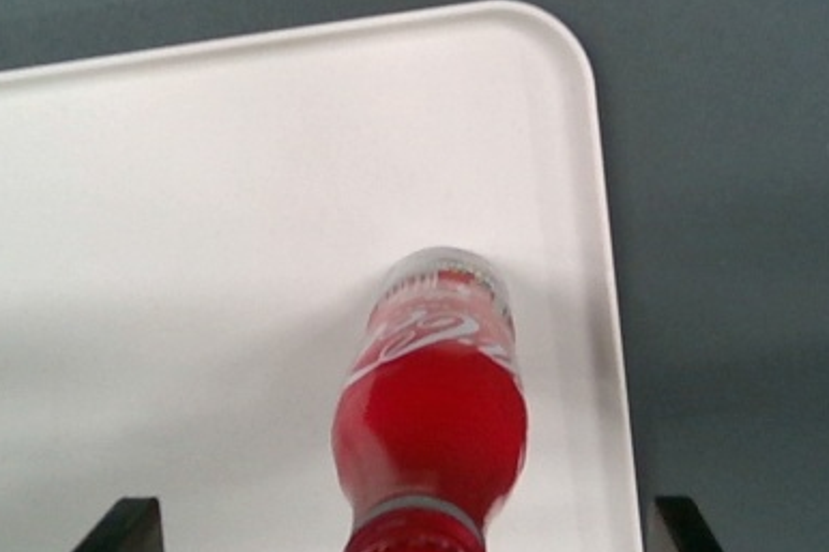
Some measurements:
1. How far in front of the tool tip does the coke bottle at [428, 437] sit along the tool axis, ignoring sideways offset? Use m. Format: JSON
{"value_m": 0.038}
